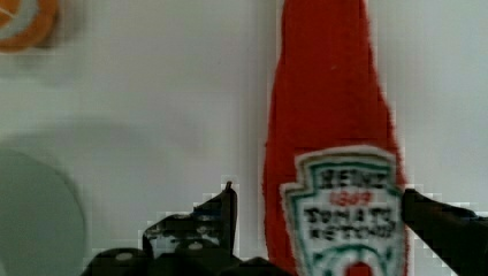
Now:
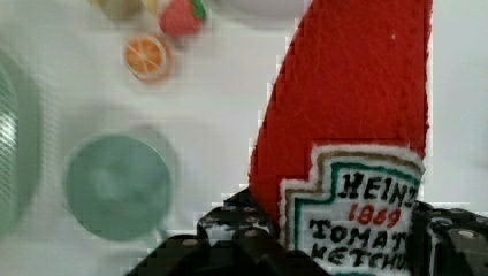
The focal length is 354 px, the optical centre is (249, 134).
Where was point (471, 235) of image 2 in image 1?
on the gripper
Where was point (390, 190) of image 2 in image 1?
moved
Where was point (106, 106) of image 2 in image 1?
out of view
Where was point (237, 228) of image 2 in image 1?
on the gripper
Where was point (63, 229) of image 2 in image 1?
out of view
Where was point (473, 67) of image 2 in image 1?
out of view
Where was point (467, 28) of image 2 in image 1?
out of view
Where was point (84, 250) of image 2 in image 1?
out of view
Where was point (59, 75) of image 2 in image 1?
out of view
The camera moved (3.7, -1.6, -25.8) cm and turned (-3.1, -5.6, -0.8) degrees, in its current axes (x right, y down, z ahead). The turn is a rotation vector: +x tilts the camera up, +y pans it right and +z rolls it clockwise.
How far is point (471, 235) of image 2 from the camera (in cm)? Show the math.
Match in image 1: it moves with the camera, so can't triangulate
Depth by eye ≈ 10.9 cm
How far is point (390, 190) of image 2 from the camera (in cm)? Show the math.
Match in image 1: it moved, so can't triangulate
Depth by eye ≈ 12.3 cm
